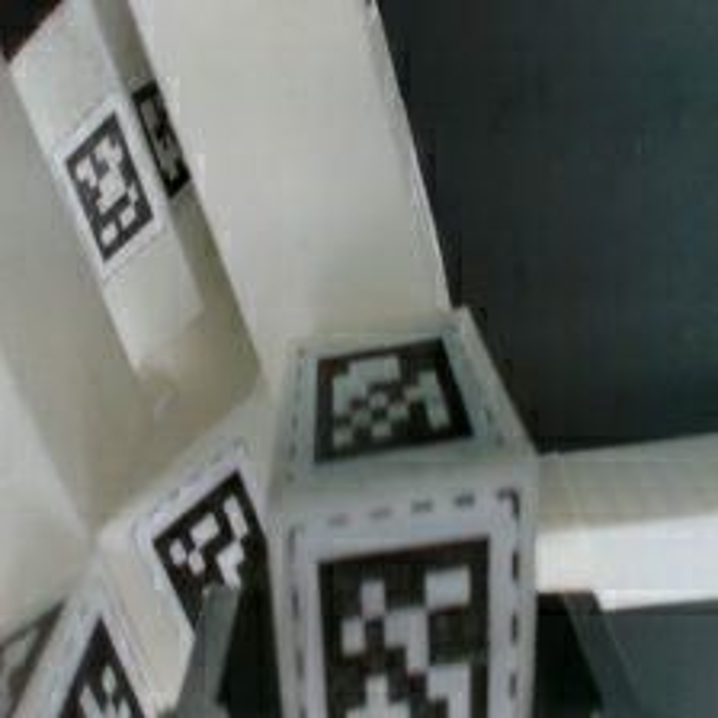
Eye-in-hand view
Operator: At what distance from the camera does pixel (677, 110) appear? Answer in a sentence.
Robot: From the lens, pixel (677, 110) is about 17 cm away.
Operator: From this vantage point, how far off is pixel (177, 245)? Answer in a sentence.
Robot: The camera is separated from pixel (177, 245) by 16 cm.
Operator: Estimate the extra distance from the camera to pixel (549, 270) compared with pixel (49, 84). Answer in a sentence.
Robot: The front-to-back separation from pixel (49, 84) back to pixel (549, 270) is 3 cm.
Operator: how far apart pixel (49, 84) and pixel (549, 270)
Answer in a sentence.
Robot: The direct distance between pixel (49, 84) and pixel (549, 270) works out to 17 cm.
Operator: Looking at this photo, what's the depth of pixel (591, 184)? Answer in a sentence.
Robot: Pixel (591, 184) has a depth from the camera of 18 cm.
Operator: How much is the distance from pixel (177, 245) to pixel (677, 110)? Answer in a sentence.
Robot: The segment joining pixel (177, 245) and pixel (677, 110) has a length of 17 cm.
